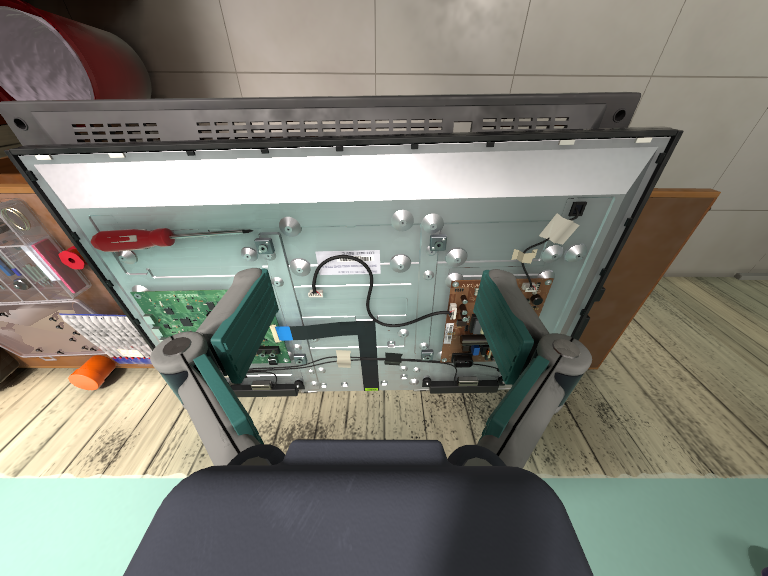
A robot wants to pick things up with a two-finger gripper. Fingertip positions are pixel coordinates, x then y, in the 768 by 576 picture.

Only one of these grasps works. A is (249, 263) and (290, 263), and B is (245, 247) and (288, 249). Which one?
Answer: B

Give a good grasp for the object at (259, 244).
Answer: [[250, 249], [283, 248]]

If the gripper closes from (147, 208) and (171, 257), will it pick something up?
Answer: Yes

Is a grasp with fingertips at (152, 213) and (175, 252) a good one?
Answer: Yes

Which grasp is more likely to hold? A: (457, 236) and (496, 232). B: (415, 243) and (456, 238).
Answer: B

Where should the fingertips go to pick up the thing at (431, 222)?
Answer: [[417, 239], [454, 233]]

